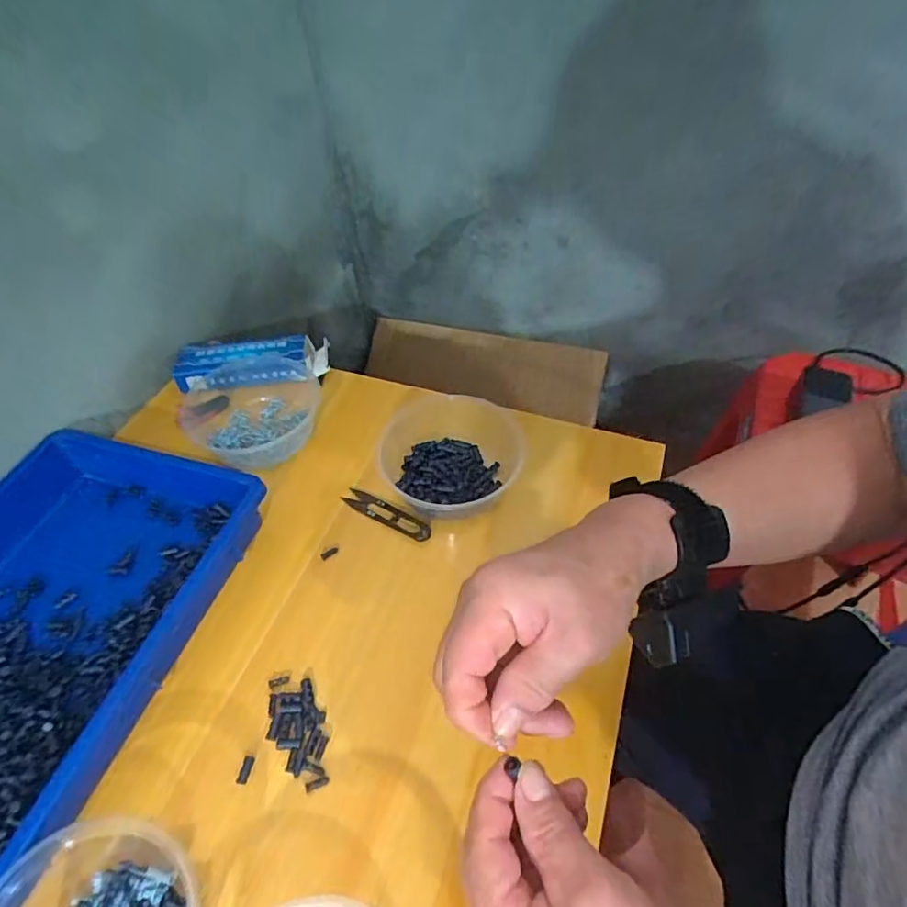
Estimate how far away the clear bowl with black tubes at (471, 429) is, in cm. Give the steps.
Endpoints: (378, 455), (525, 455)
Physical size ≈ 15.1 cm
Size in the image = 525 − 378 = 147 px
Focal length ≈ 560 px
Distance from the camera = focal length × physical size / size in the image = 560 × 15.1 / 147 = 57.5 cm
